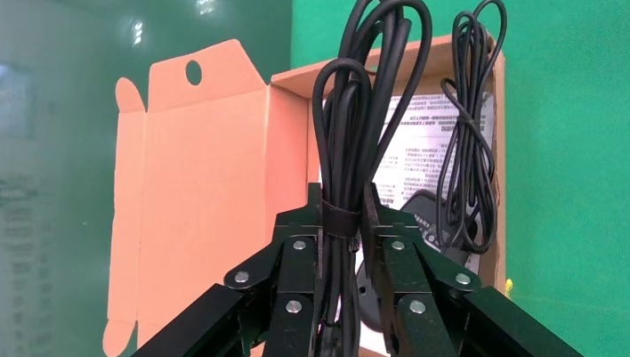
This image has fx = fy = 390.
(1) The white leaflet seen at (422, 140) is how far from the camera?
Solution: roughly 10.6in
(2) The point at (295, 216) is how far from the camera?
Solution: roughly 5.6in
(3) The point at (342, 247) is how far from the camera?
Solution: roughly 6.0in
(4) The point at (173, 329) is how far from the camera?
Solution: roughly 3.5in
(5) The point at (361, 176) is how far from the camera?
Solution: roughly 5.9in
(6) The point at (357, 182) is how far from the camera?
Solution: roughly 6.0in
